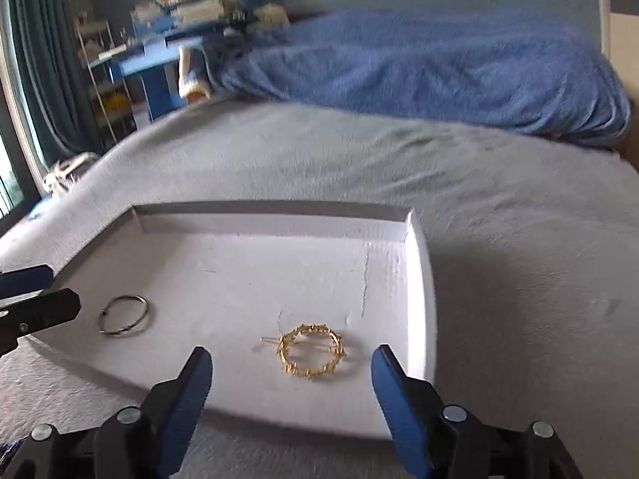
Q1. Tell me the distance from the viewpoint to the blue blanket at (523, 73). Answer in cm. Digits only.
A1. 52.3

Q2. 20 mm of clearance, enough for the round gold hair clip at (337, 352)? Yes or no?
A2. No.

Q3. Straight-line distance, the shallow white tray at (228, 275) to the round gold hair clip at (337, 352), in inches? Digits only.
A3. 4.7

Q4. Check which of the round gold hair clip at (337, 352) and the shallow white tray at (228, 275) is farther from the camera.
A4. shallow white tray

